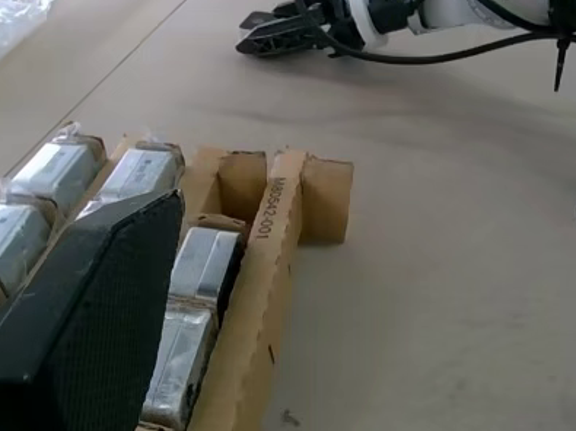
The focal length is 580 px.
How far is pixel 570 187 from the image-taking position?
0.334 m

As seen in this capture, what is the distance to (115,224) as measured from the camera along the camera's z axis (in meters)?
0.078

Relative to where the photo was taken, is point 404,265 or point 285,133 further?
point 285,133

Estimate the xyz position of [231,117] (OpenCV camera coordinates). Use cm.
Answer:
(-3.9, -6.8, 39.8)

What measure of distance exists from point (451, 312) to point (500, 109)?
188mm

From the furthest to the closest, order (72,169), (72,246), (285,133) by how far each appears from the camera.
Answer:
1. (285,133)
2. (72,169)
3. (72,246)

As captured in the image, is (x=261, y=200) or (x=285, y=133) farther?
(x=285, y=133)

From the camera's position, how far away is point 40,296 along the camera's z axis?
6.7cm

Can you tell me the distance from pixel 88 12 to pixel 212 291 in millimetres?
403

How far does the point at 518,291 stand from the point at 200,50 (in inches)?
12.45

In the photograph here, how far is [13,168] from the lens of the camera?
1.205 ft

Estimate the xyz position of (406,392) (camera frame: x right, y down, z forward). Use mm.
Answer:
(50, 74, 244)

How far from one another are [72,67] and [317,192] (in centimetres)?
27.2

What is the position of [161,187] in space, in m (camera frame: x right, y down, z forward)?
(-0.060, -0.014, 0.280)

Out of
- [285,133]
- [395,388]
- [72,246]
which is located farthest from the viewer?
[285,133]

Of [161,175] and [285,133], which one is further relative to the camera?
[285,133]

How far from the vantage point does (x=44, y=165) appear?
11.51 inches

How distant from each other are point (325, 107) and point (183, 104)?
0.102 m

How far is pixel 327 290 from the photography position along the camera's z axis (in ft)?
0.940

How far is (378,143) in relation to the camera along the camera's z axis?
0.372 metres

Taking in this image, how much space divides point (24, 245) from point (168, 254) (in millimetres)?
186

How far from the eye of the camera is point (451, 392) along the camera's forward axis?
24.3cm

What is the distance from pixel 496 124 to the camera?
383 mm
